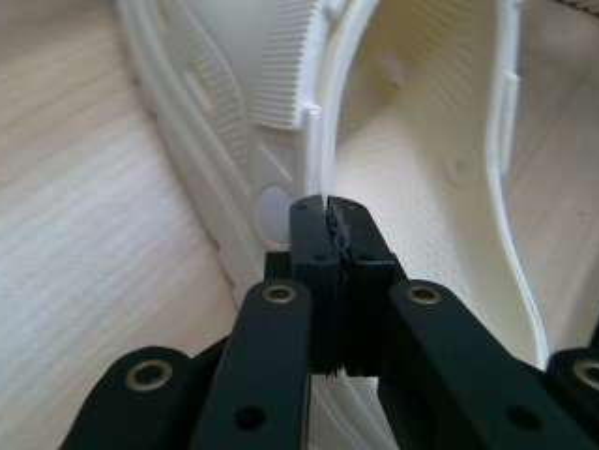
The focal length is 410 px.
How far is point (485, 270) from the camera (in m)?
0.18
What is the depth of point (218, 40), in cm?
13.3
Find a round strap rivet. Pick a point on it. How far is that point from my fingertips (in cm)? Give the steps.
Where the fingertips would meet: pixel (320, 232), depth ≈ 11.2 cm
Round strap rivet: pixel (276, 209), depth ≈ 12.7 cm
Ahead = object depth - fingertip depth = 12.7 - 11.2 = 1.5 cm
Right of the fingertips ≈ -1.3 cm
Down from the fingertips ≈ -0.7 cm
Total distance = √(ahead² + right² + down²) = √(1.5² + (-1.3)² + (-0.7)²) = 2.1 cm
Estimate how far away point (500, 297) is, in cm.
18.2
